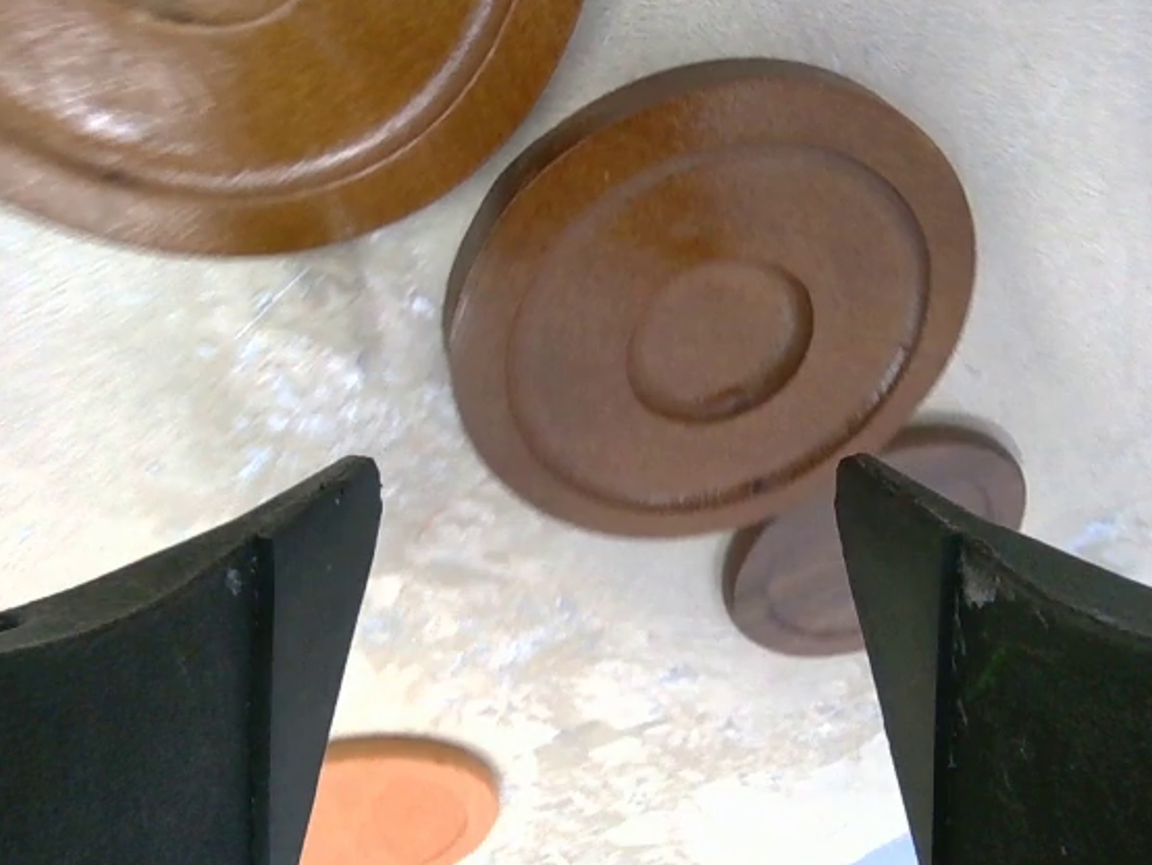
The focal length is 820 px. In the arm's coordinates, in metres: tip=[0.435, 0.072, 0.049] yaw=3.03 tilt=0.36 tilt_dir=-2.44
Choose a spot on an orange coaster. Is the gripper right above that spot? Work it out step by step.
Orange coaster: at (406, 803)
Spot straight below the gripper: (579, 395)
Offset right in the image: about -0.058 m
Offset up in the image: about -0.153 m
Image right, in the arm's axes = (cos(yaw), sin(yaw)) = (cos(3.03), sin(3.03)) = (-0.994, 0.111)
Image up, in the arm's axes = (-sin(yaw), cos(yaw)) = (-0.111, -0.994)
Move = offset right * image right + offset up * image up = -0.058 * (-0.994, 0.111) + (-0.153) * (-0.111, -0.994) = (0.075, 0.146) m
Goal = tip + move = (0.435, 0.072) + (0.075, 0.146) = (0.510, 0.218) m
Length of the move = sqrt(0.075^2 + 0.146^2) = 0.164 m
Lined up (within 0.02 m)? 0.164 >= 0.02, so no
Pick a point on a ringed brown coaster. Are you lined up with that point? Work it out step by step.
Ringed brown coaster: at (708, 294)
Spot straight below the gripper: (579, 395)
Offset right in the image: about 0.026 m
Offset up in the image: about 0.021 m
Image right, in the arm's axes = (cos(yaw), sin(yaw)) = (cos(3.03), sin(3.03)) = (-0.994, 0.111)
Image up, in the arm's axes = (-sin(yaw), cos(yaw)) = (-0.111, -0.994)
Move = offset right * image right + offset up * image up = 0.026 * (-0.994, 0.111) + 0.021 * (-0.111, -0.994) = (-0.028, -0.018) m
Goal = tip + move = (0.435, 0.072) + (-0.028, -0.018) = (0.407, 0.054) m
Length of the move = sqrt((-0.028)^2 + (-0.018)^2) = 0.033 m
Lined up (within 0.02 m)? 0.033 >= 0.02, so no
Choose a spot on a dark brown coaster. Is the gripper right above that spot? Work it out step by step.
Dark brown coaster: at (787, 581)
Spot straight below the gripper: (579, 395)
Offset right in the image: about 0.057 m
Offset up in the image: about -0.077 m
Image right, in the arm's axes = (cos(yaw), sin(yaw)) = (cos(3.03), sin(3.03)) = (-0.994, 0.111)
Image up, in the arm's axes = (-sin(yaw), cos(yaw)) = (-0.111, -0.994)
Move = offset right * image right + offset up * image up = 0.057 * (-0.994, 0.111) + (-0.077) * (-0.111, -0.994) = (-0.048, 0.083) m
Goal = tip + move = (0.435, 0.072) + (-0.048, 0.083) = (0.387, 0.155) m
Length of the move = sqrt((-0.048)^2 + 0.083^2) = 0.096 m
Lined up (within 0.02 m)? 0.096 >= 0.02, so no
